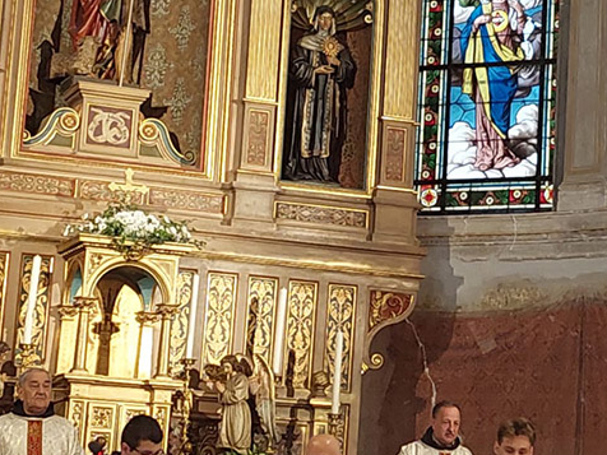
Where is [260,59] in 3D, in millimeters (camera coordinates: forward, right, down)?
(13615, -327, -1298)

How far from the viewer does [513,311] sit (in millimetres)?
14065

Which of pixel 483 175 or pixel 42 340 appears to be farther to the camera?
pixel 483 175

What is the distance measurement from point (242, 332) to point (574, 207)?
294cm

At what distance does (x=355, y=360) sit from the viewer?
13158 millimetres

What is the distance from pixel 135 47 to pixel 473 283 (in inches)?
130

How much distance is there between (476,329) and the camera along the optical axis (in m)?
14.2

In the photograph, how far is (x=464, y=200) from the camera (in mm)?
14874

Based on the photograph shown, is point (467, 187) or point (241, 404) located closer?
point (241, 404)

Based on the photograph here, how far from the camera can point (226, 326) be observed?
13090 mm

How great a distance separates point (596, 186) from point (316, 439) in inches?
208

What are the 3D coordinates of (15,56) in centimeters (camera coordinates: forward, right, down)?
(1323, -212, -127)

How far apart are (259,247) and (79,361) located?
1655 mm

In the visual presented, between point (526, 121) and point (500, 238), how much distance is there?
1236 millimetres

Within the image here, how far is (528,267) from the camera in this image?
1412 centimetres

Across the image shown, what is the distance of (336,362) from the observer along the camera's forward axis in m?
12.6

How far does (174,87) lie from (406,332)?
2.71m

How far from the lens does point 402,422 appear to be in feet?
46.7

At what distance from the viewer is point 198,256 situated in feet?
42.7

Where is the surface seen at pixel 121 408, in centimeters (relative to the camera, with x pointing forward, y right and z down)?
(1236, -126, 126)
